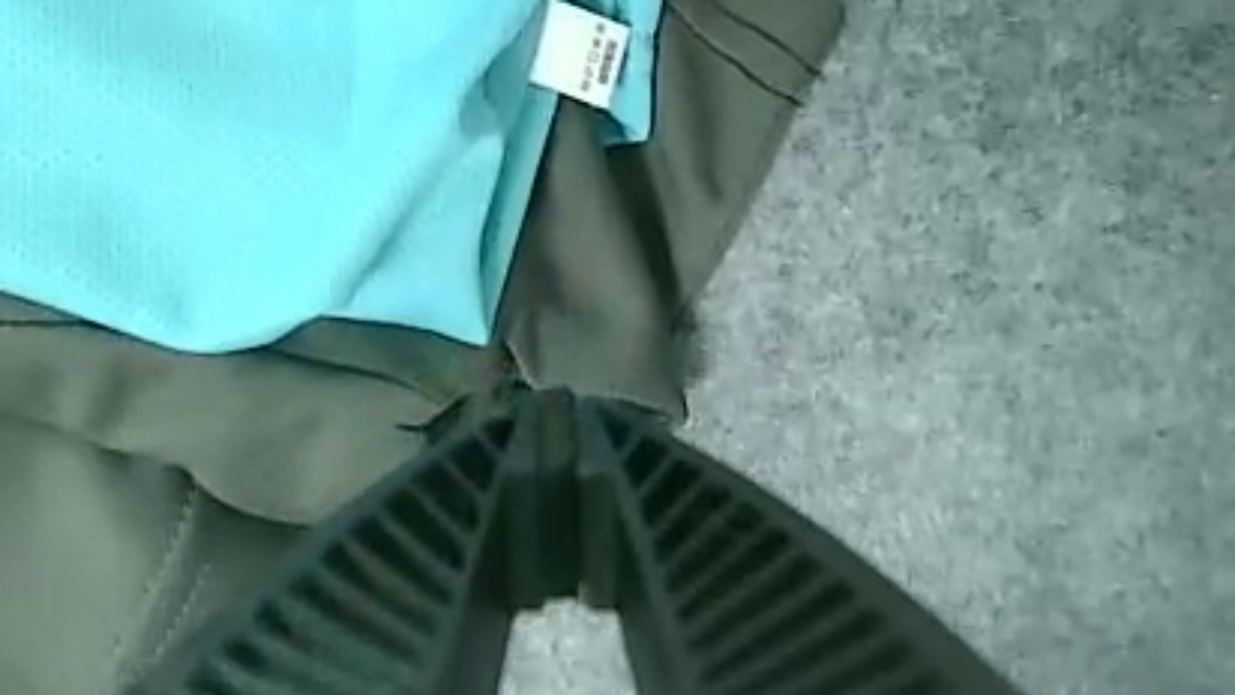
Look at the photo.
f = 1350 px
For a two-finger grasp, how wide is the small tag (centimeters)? 1.3 centimeters
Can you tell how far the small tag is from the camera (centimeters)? 19.9 centimeters
